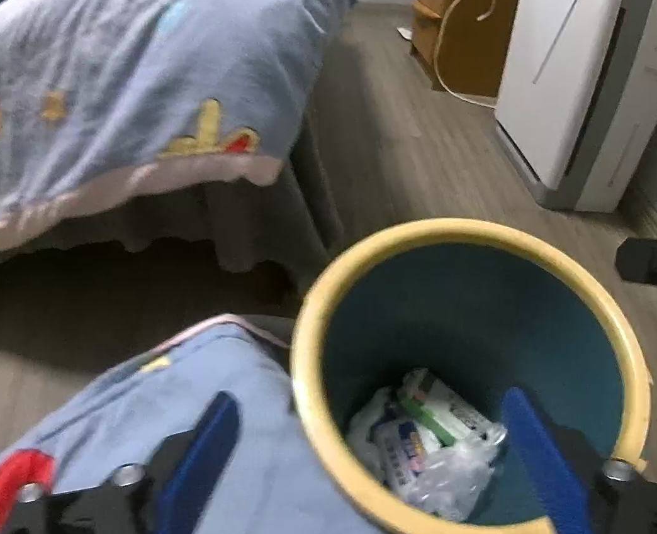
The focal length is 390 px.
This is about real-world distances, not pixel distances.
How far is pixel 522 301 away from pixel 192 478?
12.99 inches

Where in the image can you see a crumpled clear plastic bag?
(454, 474)

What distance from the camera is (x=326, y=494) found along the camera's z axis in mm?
198

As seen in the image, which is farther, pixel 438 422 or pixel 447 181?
pixel 447 181

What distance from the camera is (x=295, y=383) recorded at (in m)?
0.222

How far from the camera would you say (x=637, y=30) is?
1.408 ft

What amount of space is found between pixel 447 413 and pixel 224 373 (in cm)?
27.1

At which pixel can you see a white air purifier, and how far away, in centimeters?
(583,84), 55.1 centimeters

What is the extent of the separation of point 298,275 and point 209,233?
5.26 inches

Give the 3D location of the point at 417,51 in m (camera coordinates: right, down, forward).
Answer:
(0.340, -0.895, 1.391)

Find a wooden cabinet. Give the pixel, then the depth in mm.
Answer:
(457,21), 998 mm

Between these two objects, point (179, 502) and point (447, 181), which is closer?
point (179, 502)

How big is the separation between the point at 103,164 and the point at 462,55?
3.895 feet

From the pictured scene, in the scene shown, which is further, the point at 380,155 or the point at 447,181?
the point at 380,155

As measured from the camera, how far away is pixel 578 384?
0.905 ft

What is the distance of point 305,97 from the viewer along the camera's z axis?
272mm

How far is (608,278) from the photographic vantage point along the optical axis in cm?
61.9

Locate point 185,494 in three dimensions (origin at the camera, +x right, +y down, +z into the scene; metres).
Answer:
(-0.033, 0.048, 0.070)

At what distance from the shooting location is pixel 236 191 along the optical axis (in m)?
0.408

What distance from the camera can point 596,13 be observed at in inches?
17.88
